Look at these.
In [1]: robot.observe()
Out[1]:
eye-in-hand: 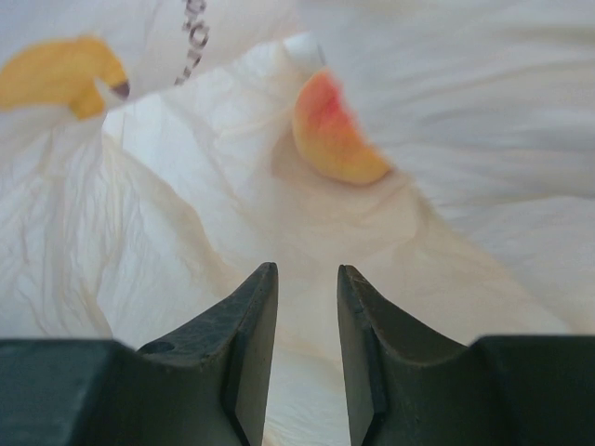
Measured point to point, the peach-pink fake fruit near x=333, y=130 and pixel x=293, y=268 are 0.106 meters apart.
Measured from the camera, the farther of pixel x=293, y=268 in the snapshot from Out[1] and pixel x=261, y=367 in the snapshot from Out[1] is pixel x=293, y=268 in the snapshot from Out[1].
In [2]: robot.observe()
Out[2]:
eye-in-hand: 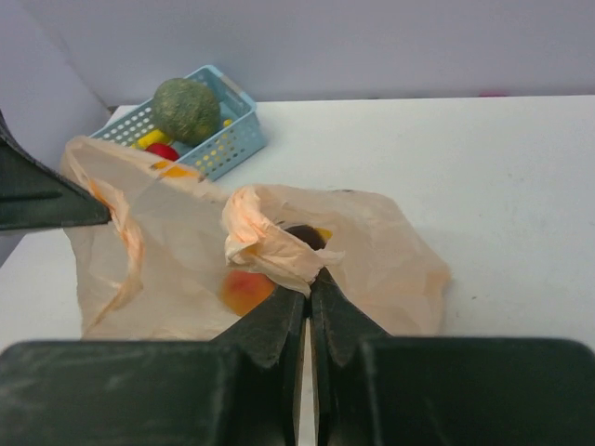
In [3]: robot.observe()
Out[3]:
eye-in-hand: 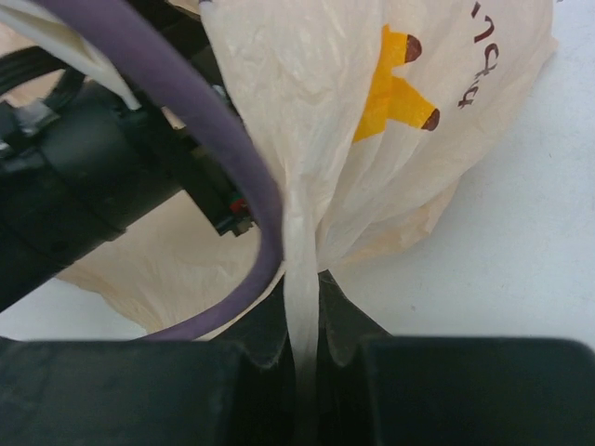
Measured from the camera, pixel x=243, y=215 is 0.185 meters away.
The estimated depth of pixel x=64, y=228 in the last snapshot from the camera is 0.155 meters.
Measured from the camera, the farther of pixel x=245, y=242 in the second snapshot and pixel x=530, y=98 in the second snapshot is pixel x=530, y=98 in the second snapshot.
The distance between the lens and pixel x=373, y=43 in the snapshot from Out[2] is 0.641 meters.
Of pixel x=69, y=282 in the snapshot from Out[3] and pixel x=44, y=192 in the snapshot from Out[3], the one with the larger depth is pixel x=69, y=282 in the snapshot from Out[3].
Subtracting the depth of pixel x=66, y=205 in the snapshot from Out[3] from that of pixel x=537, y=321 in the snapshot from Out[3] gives 0.115 meters.
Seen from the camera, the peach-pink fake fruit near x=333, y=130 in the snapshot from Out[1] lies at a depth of 0.241 meters.
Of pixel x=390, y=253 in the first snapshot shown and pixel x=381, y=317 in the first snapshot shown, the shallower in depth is pixel x=381, y=317 in the first snapshot shown.
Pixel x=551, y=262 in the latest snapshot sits 0.268 meters from the camera.
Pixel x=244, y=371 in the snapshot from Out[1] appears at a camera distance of 0.076 meters.
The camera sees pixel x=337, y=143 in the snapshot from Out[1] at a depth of 0.243 meters.
